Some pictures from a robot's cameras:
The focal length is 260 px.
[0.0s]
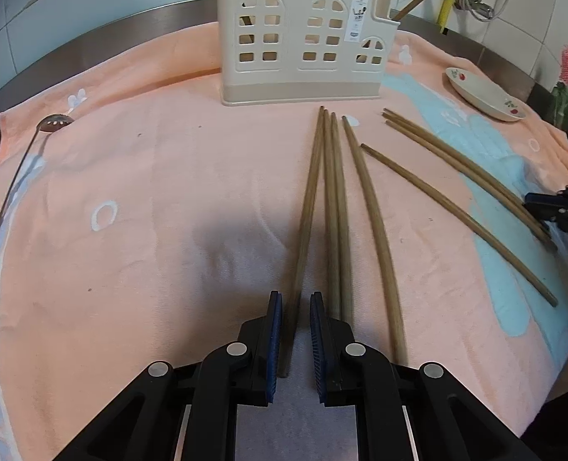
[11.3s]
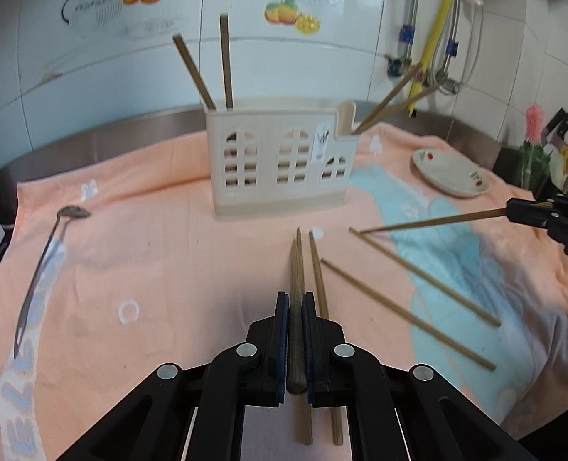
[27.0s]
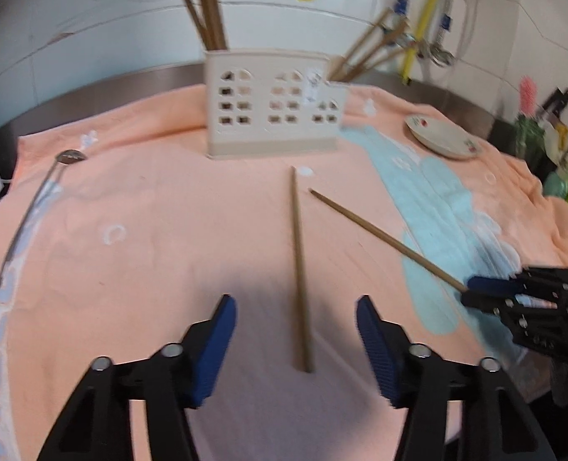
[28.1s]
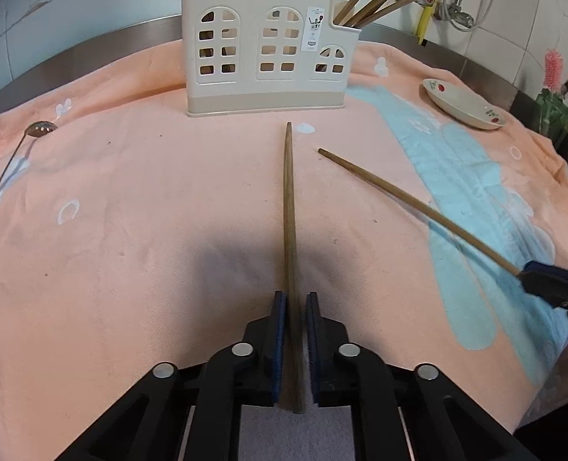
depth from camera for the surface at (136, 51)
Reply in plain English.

It's roughly 0.254 m from the lens.

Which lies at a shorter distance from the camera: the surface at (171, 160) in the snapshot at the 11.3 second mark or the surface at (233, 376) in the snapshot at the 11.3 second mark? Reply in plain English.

That would be the surface at (233, 376) in the snapshot at the 11.3 second mark.

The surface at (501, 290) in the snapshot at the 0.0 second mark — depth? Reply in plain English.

I'd say 0.132 m.

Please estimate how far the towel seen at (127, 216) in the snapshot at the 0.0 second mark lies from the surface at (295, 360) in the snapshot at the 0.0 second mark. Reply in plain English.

About 0.141 m apart.

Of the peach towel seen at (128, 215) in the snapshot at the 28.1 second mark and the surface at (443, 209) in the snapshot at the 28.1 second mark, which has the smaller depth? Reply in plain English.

Going with the peach towel seen at (128, 215) in the snapshot at the 28.1 second mark.

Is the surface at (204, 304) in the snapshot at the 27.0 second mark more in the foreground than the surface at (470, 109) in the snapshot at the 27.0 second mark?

Yes.

